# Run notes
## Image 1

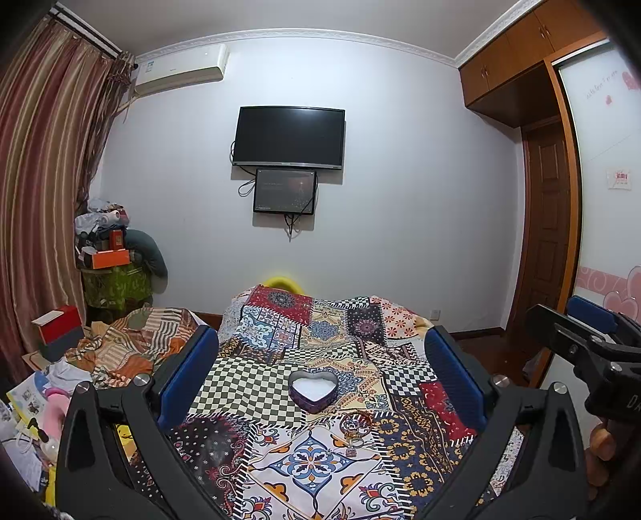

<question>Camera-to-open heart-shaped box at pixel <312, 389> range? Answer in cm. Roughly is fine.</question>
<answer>45</answer>
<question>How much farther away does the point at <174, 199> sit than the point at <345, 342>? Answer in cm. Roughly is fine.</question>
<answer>84</answer>
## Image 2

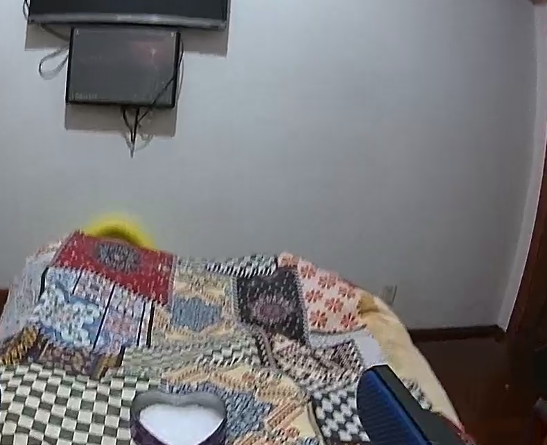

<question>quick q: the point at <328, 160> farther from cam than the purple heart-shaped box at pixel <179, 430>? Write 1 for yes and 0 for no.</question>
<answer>1</answer>
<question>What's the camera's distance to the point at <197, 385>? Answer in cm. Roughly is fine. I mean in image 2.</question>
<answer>49</answer>
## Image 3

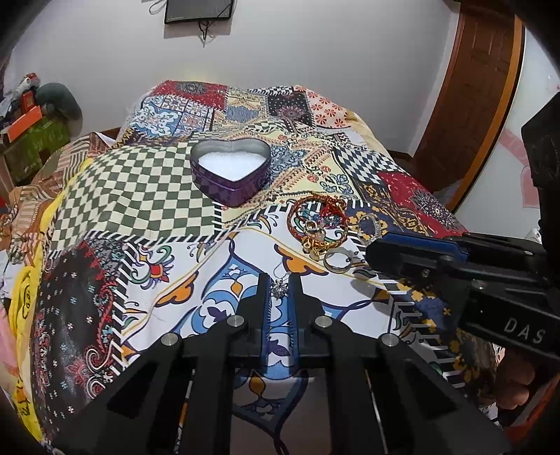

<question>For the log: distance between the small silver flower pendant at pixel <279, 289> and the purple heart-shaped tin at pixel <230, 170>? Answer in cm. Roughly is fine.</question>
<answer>16</answer>
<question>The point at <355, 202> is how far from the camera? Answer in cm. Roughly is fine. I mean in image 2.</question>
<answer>181</answer>
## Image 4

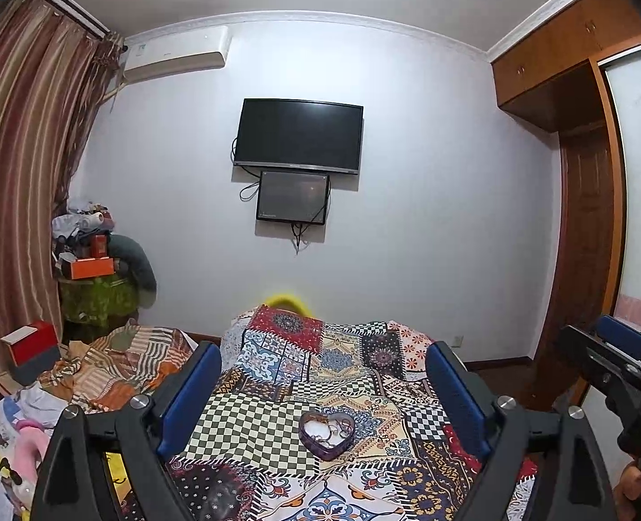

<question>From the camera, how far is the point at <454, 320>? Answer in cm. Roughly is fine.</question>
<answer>176</answer>
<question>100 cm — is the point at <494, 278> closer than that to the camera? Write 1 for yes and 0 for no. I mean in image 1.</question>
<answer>0</answer>
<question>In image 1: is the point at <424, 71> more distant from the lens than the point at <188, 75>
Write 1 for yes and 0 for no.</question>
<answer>1</answer>
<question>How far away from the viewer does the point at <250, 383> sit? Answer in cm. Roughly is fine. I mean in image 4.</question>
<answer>62</answer>
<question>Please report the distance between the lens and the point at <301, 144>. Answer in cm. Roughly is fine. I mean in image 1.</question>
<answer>150</answer>
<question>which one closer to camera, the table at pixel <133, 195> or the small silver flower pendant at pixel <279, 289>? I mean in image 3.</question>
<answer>small silver flower pendant</answer>
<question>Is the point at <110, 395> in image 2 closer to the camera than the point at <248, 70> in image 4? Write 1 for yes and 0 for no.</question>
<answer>1</answer>
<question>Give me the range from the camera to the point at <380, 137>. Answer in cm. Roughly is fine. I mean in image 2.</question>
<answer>177</answer>
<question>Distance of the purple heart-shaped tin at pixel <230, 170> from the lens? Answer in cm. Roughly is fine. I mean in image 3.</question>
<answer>24</answer>
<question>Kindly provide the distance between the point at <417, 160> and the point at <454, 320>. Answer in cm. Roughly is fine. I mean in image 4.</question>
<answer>112</answer>
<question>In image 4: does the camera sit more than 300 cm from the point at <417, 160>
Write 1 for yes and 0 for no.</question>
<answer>0</answer>
